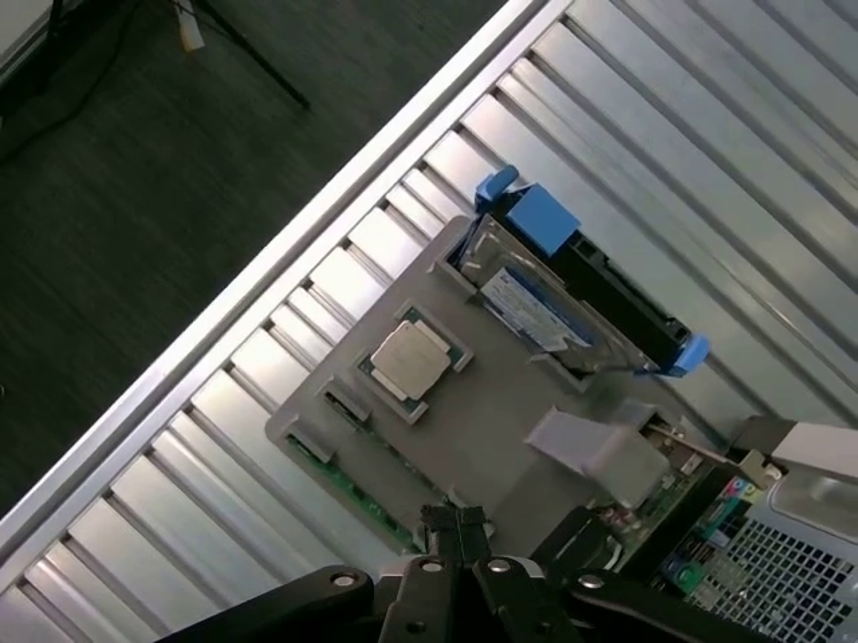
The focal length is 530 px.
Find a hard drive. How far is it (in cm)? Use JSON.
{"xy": [557, 302], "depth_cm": 24.6}
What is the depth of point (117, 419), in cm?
36.3
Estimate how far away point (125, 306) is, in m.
1.20
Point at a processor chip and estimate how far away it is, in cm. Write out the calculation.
Location: (413, 359)
Endpoints: (386, 388), (432, 336)
Size in the image = sqrt((432 - 386)^2 + (388 - 336)^2) = 69 px
Physical size: about 4.7 cm
Depth = focal length * physical size / size in the image = 530 * 4.7 / 69 = 36.1 cm
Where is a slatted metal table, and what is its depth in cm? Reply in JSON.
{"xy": [697, 121], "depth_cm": 39.7}
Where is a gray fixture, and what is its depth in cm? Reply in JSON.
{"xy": [503, 422], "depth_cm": 36.6}
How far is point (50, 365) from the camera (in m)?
1.19
